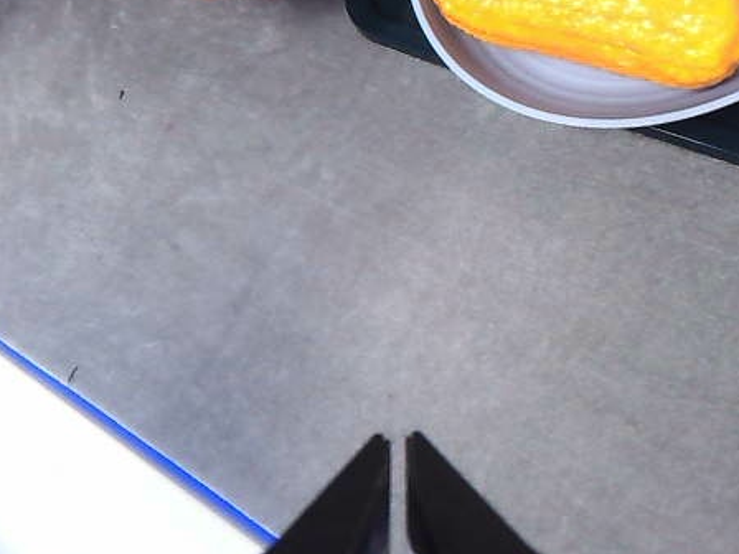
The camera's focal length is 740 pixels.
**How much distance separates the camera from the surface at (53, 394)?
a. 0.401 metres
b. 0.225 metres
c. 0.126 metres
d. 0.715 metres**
a

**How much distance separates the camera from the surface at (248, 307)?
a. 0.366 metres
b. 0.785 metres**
a

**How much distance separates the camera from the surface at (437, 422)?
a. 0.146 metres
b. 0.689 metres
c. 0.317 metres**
c

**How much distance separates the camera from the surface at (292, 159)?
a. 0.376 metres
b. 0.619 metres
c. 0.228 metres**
a

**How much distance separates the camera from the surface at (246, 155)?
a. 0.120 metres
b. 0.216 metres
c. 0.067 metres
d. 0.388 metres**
d

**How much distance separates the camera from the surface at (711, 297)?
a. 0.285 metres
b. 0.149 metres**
a

